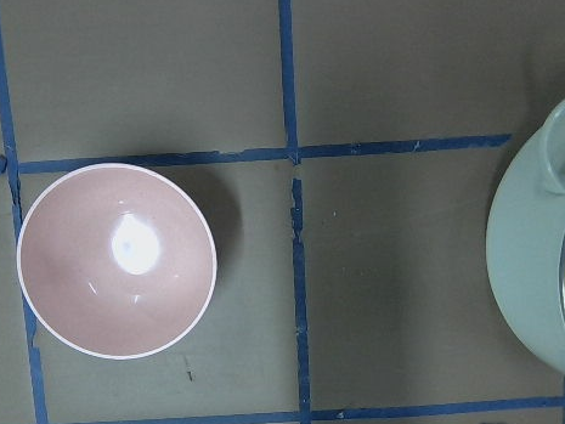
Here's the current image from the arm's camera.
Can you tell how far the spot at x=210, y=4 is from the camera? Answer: Somewhere near 46.4 centimetres.
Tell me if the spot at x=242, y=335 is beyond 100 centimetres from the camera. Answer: No
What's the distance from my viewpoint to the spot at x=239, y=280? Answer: It's about 48.9 centimetres away.
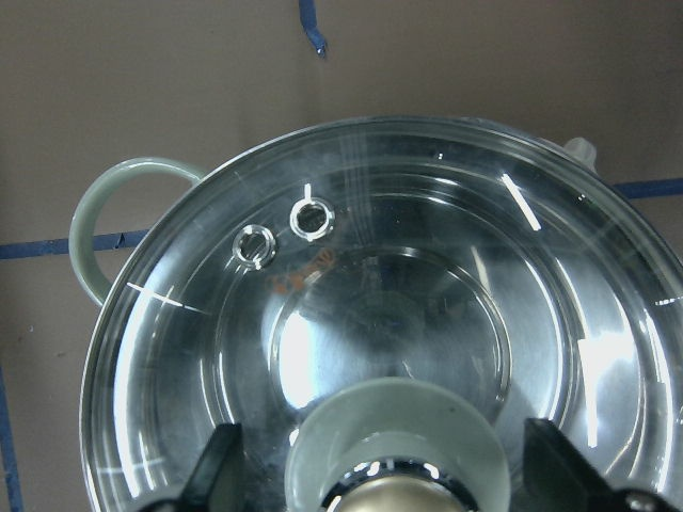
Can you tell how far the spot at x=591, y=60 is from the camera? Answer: Somewhere near 29.6 centimetres.
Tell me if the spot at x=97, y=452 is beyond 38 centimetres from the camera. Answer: No
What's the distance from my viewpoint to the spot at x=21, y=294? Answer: It's about 33.4 centimetres away.
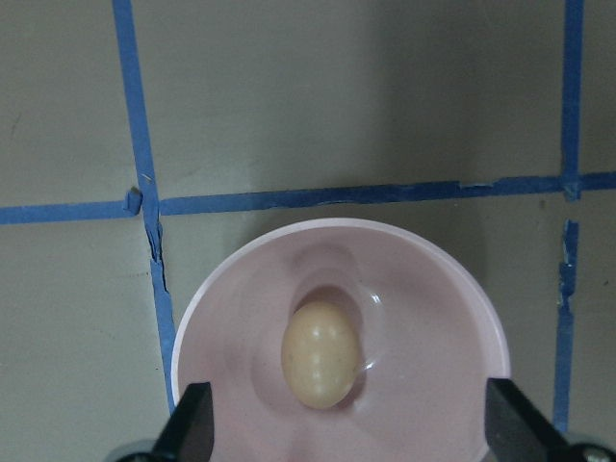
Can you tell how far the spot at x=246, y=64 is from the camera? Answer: Somewhere near 23.8 centimetres.
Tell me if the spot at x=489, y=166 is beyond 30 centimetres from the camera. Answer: No
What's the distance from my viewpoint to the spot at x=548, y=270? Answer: It's about 26.0 centimetres away.
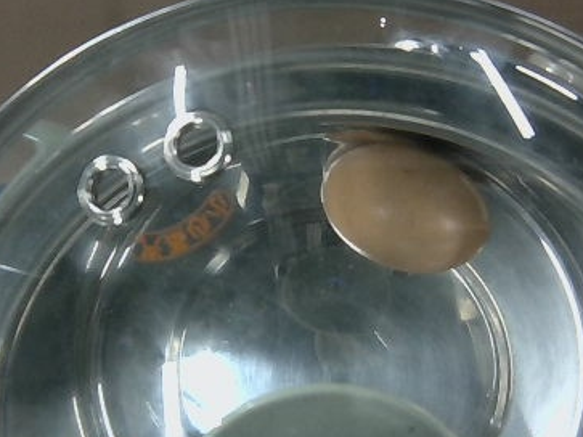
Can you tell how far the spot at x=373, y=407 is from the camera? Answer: Somewhere near 15.6 centimetres.
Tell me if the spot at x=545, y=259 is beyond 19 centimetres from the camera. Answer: Yes
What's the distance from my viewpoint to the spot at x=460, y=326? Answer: It's about 28.5 centimetres away.
